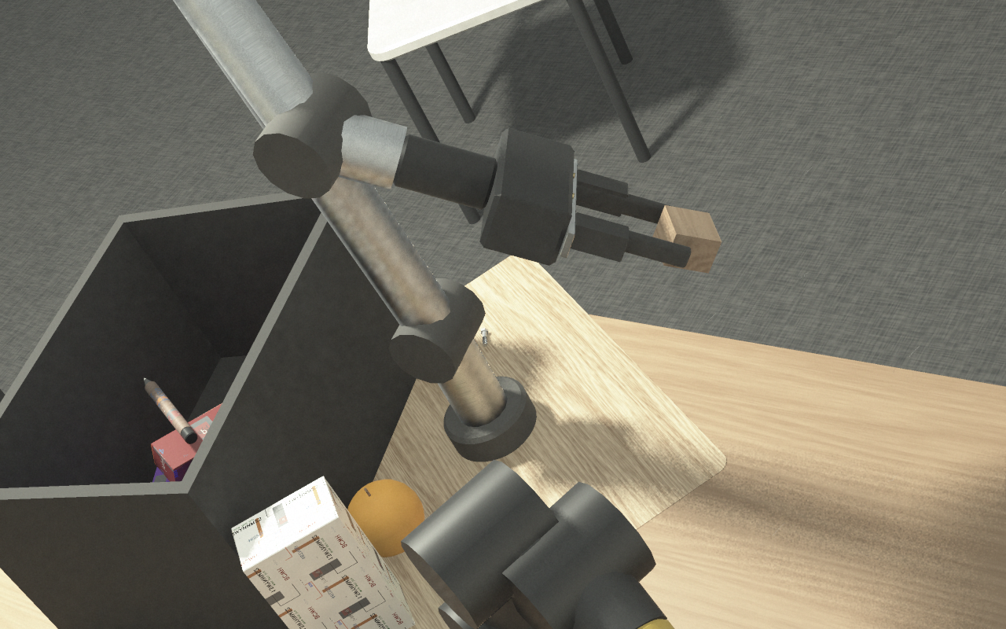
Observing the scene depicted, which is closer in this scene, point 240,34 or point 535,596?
point 535,596

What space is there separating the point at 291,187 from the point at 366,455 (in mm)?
438

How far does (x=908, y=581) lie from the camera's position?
1326 mm

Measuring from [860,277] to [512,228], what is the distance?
171.3 cm

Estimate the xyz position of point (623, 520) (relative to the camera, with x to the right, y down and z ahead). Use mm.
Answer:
(83, 141, 1129)

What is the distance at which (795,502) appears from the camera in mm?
1432

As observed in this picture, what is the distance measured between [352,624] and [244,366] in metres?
0.25

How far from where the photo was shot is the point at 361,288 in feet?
5.52

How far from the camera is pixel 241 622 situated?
5.111 ft

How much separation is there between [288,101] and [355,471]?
0.49 m

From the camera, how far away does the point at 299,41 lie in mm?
4370

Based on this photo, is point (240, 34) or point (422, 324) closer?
point (240, 34)

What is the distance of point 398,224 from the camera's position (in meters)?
1.49

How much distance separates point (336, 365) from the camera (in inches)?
64.18

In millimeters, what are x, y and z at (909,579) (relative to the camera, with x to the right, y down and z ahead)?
(328, 213, 1328)

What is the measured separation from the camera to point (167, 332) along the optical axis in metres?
1.85

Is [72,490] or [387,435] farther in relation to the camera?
[387,435]

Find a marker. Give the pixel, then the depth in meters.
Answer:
[170,412], 1.716 meters
